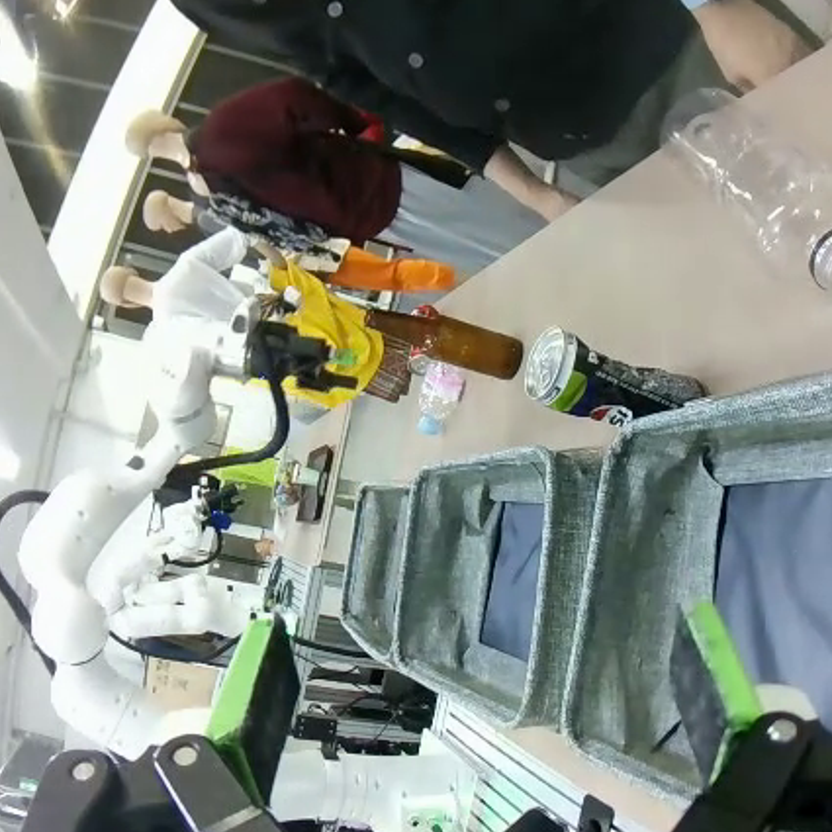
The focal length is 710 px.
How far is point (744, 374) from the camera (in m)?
0.478
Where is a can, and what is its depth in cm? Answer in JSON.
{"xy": [572, 378], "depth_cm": 47.1}
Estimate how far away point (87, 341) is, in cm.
531.7
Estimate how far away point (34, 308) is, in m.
3.981
